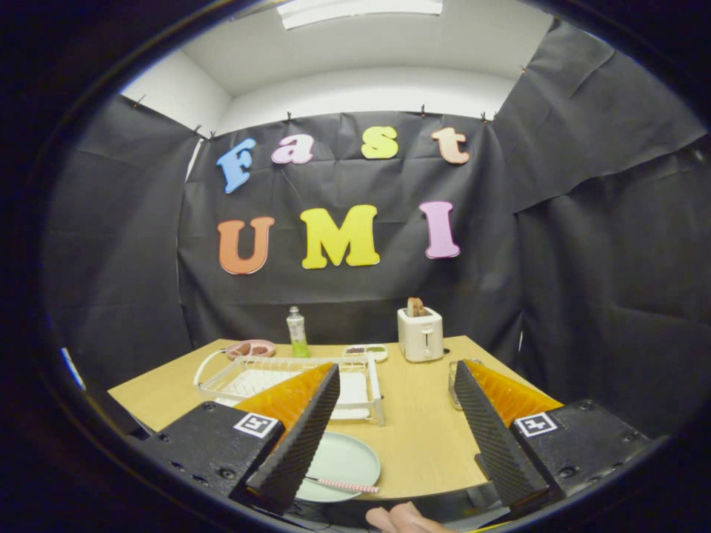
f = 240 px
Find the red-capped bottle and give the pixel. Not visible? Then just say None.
None
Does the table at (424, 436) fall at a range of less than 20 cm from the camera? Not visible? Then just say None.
No.
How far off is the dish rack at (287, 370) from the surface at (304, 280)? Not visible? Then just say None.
About 51.5 cm.
